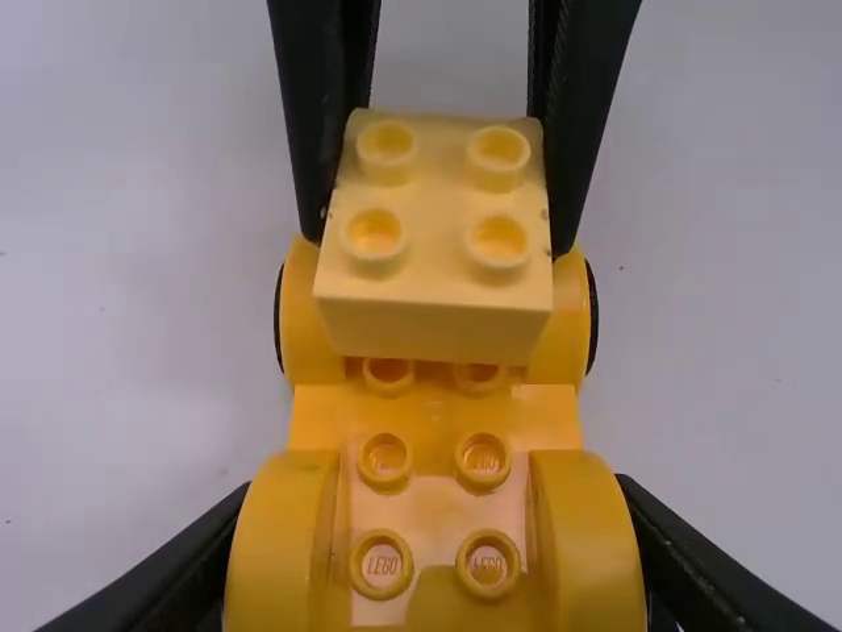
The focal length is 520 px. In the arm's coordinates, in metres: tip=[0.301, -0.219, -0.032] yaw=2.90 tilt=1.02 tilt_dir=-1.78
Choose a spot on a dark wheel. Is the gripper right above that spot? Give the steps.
Dark wheel: pixel (592, 282)
Spot straight below the gripper: (434, 507)
Offset right in the picture ≈ 0.032 m
Offset up in the picture ≈ 0.039 m
Picture right, in the arm's axes = (cos(yaw), sin(yaw)) = (cos(2.90), sin(2.90)) = (-0.971, 0.239)
Picture up, in the arm's axes = (-sin(yaw), cos(yaw)) = (-0.239, -0.971)
Move = offset right · picture right + offset up · picture up = 0.032 · (-0.971, 0.239) + 0.039 · (-0.239, -0.971) = (-0.040, -0.030) m
Target = tip + move = (0.301, -0.219) + (-0.040, -0.030) = (0.261, -0.249) m
Length of the move = √((-0.040)² + (-0.030)²) = 0.050 m
Lined up (within 0.02 m)? 0.050 ≥ 0.02, so no
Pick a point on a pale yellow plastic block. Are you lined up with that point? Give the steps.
Pale yellow plastic block: pixel (434, 270)
Spot straight below the gripper: (434, 507)
Offset right in the picture ≈ 0.003 m
Offset up in the picture ≈ 0.022 m
Picture right, in the arm's axes = (cos(yaw), sin(yaw)) = (cos(2.90), sin(2.90)) = (-0.971, 0.239)
Picture up, in the arm's axes = (-sin(yaw), cos(yaw)) = (-0.239, -0.971)
Move = offset right · picture right + offset up · picture up = 0.003 · (-0.971, 0.239) + 0.022 · (-0.239, -0.971) = (-0.008, -0.021) m
Target = tip + move = (0.301, -0.219) + (-0.008, -0.021) = (0.293, -0.240) m
Length of the move = √((-0.008)² + (-0.021)²) = 0.022 m
Lined up (within 0.02 m)? 0.022 ≥ 0.02, so no
